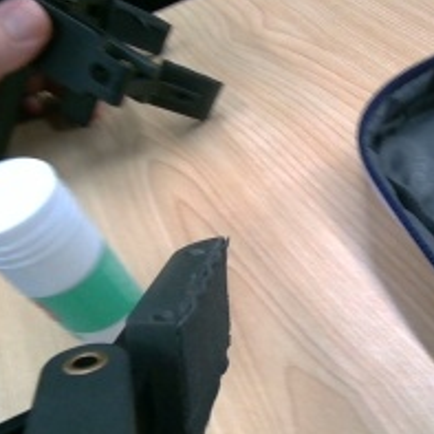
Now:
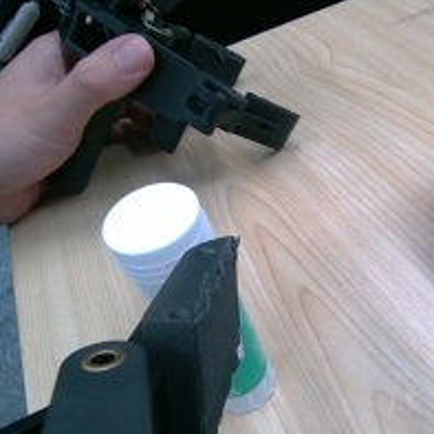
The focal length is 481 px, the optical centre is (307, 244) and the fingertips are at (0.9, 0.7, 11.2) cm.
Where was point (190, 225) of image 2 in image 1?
[44, 202]
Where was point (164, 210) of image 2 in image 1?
[17, 189]
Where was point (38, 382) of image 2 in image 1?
out of view
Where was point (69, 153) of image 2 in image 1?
out of view
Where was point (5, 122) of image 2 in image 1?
out of view
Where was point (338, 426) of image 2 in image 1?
[249, 404]
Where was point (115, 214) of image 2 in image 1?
out of view
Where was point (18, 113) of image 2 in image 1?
out of view
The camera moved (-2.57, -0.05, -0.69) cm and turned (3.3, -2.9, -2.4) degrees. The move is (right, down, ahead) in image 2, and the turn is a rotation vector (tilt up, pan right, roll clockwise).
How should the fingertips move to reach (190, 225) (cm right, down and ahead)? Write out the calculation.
In image 1: (44, 202)
Lens distortion: small
Corrected for the turn = (44, 202) rotated by (-3.3, 2.9, 2.4) degrees = (77, 220)
Shift in x = 77 - 190 = -113 px
Pixels from centre = 77 - 307 = -230 px
Depth = (focal length × move right - pixels from centre × move ahead) / shift = (481 × (-2.57) - (-230) × (-0.69)) / (-113) = (-1236.17 - 158.7) / (-113) = -1394.87 / (-113) = 12.3 cm
Right of the camera = (x - centre x) × depth / focal length = (190 - 307) × 12.3 / 481 = -3.0 cm
Down from the camera = (y - centre y) × depth / focal length = (225 - 244) × 12.3 / 481 = -0.5 cm
From the fingertips = (right, down, depth) - fingertips = (-3.0, -0.5, 12.3) - (0.9, 0.7, 11.2) = (-3.9, -1.2, 1.1) cm
Would closing now pinch that exact spot? maybe
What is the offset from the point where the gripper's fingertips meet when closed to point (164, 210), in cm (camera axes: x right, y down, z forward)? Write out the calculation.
In image 1: (17, 189)
Lens distortion: small
Corrected for the turn = (17, 189) rotated by (-3.3, 2.9, 2.4) degrees = (53, 207)
Shift in x = 53 - 164 = -111 px
Pixels from centre = 53 - 307 = -254 px
Depth = (focal length × move right - pixels from centre × move ahead) / shift = (481 × (-2.57) - (-254) × (-0.69)) / (-111) = (-1236.17 - 175.26) / (-111) = -1411.43 / (-111) = 12.7 cm
Right of the camera = (x - centre x) × depth / focal length = (164 - 307) × 12.7 / 481 = -3.8 cm
Down from the camera = (y - centre y) × depth / focal length = (210 - 244) × 12.7 / 481 = -0.9 cm
From the fingertips = (right, down, depth) - fingertips = (-3.8, -0.9, 12.7) - (0.9, 0.7, 11.2) = (-4.7, -1.6, 1.5) cm
Would closing now pinch that exact spot? no
